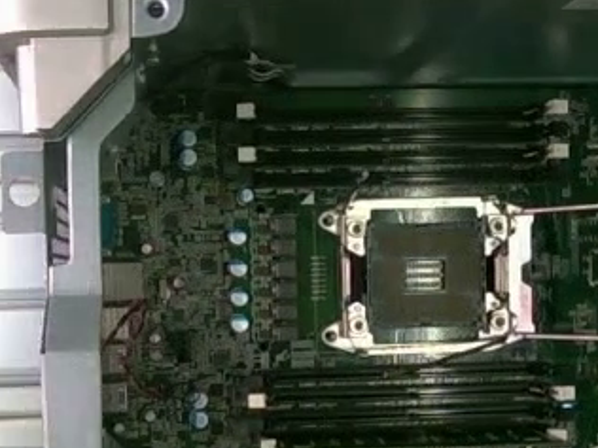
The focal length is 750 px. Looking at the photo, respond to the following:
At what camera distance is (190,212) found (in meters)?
0.357

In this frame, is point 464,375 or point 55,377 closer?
point 55,377

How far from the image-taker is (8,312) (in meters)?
0.354

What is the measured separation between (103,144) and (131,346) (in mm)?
143

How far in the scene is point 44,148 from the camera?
0.218 meters

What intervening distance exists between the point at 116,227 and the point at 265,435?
12.2cm

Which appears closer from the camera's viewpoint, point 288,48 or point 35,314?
point 288,48

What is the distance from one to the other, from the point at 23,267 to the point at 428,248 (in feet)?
0.654

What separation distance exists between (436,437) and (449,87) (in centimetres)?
16.8

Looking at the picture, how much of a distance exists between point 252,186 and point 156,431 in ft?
0.415

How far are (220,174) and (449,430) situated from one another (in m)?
0.167

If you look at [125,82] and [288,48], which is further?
[288,48]

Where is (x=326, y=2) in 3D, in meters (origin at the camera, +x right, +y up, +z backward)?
(0.007, 0.066, -0.234)

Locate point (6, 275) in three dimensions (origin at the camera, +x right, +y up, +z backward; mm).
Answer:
(-145, -25, -355)

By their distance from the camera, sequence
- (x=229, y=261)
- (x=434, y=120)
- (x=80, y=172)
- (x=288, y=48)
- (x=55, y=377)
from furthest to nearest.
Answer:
(x=434, y=120)
(x=229, y=261)
(x=288, y=48)
(x=80, y=172)
(x=55, y=377)

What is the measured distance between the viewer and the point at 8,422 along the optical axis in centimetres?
35.0

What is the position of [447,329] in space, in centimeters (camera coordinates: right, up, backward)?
(7.1, -5.2, -37.5)

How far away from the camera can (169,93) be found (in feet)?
1.164

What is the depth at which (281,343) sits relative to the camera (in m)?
0.360

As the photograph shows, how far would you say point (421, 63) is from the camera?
349mm

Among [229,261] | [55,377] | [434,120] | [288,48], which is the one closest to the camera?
[55,377]

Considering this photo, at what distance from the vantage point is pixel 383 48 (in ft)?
1.031

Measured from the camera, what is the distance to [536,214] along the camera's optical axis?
387mm
